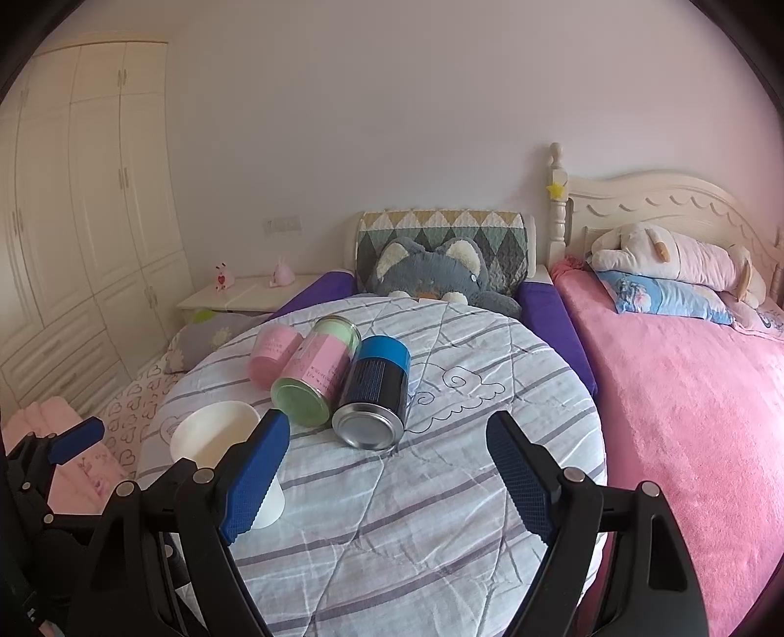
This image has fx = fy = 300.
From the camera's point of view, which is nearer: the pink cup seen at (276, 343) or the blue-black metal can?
The blue-black metal can.
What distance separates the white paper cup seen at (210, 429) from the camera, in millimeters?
206 mm.
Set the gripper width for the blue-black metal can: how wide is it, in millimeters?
60 mm.
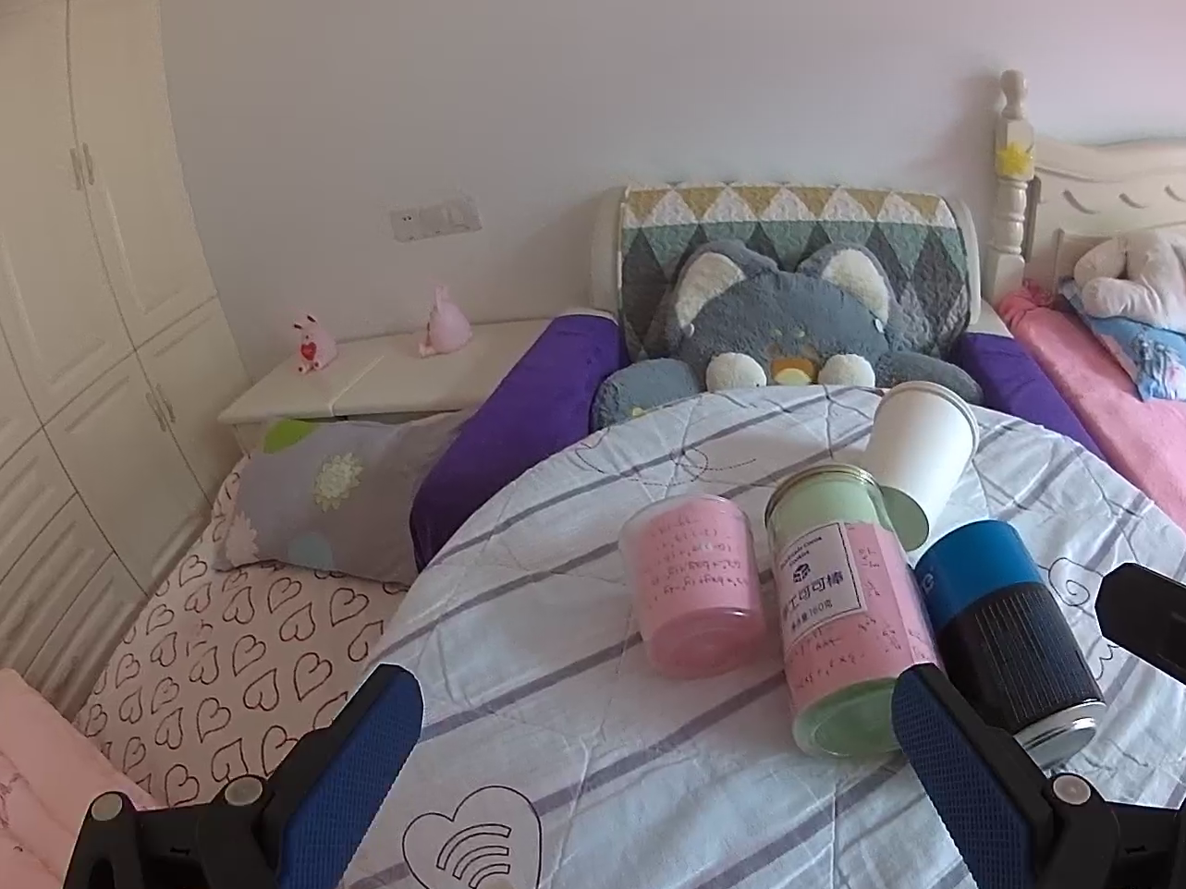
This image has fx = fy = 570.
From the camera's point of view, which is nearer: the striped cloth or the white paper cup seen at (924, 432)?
The striped cloth.
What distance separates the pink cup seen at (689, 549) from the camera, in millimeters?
259 mm.
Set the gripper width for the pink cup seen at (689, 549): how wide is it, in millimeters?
58 mm.
